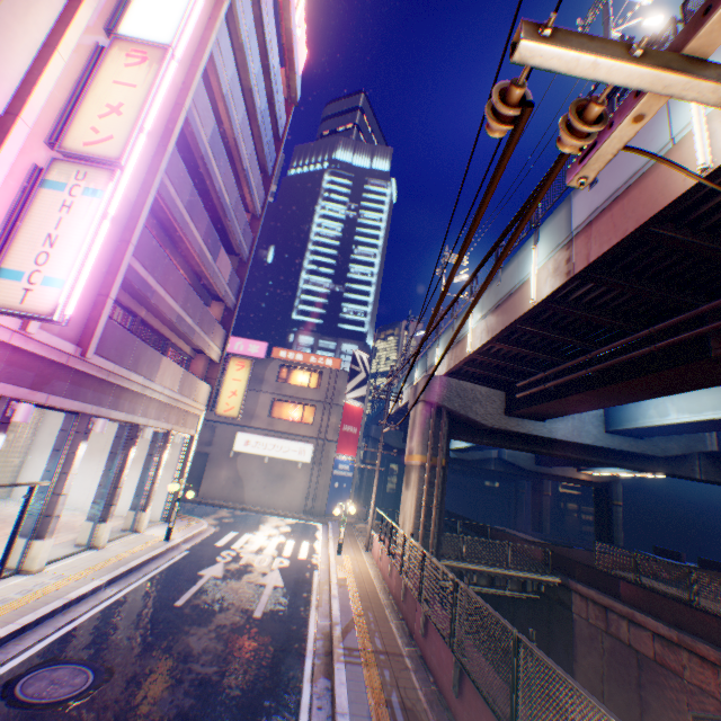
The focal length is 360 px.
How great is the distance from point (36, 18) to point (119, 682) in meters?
12.4

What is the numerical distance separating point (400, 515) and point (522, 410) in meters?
8.59

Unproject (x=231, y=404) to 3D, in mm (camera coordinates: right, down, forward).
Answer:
(-6955, 2399, 19438)

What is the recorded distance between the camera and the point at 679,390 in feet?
37.0

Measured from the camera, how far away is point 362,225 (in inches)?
2670

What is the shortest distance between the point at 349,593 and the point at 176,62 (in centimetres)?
1567

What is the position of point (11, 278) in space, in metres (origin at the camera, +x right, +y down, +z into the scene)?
(-6.43, -1.51, 6.65)

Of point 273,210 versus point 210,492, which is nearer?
point 210,492

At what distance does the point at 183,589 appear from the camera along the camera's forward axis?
10539 millimetres

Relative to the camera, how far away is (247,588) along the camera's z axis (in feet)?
37.5

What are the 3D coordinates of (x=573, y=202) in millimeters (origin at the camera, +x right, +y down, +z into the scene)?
(5589, -4144, 9438)

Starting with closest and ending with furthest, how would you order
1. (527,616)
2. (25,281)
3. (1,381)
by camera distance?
(25,281), (1,381), (527,616)

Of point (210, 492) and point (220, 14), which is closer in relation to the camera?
point (220, 14)

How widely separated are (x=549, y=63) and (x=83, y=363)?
11807 mm

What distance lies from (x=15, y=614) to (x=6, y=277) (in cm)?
683

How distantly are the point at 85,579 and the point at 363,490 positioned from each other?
35.0m

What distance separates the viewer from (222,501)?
26.7m

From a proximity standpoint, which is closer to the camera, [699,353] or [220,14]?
[699,353]

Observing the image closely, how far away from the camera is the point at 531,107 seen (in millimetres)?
1227

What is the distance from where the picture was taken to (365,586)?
12.9 meters

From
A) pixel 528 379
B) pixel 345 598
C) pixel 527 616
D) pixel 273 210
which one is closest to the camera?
pixel 345 598

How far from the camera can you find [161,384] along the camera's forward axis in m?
14.0

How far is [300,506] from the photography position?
2784cm
